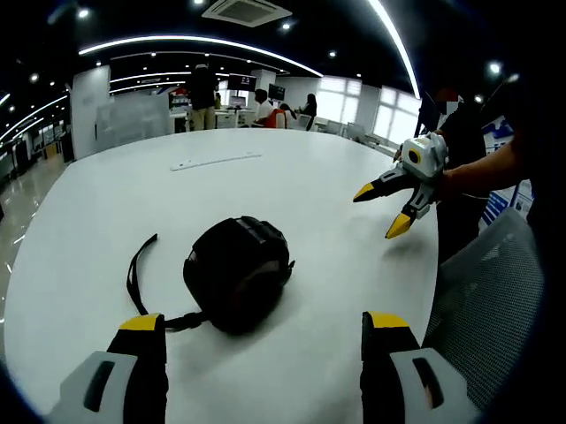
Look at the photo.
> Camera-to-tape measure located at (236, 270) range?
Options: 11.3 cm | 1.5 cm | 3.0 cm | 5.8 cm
11.3 cm
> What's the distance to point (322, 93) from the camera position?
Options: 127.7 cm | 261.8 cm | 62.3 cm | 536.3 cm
536.3 cm
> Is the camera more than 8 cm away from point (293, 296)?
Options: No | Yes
Yes
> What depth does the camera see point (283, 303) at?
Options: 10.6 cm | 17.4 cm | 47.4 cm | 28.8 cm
17.4 cm
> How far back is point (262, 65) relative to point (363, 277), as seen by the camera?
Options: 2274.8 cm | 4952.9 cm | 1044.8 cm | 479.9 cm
479.9 cm
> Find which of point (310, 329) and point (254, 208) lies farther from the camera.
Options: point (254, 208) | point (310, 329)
point (254, 208)
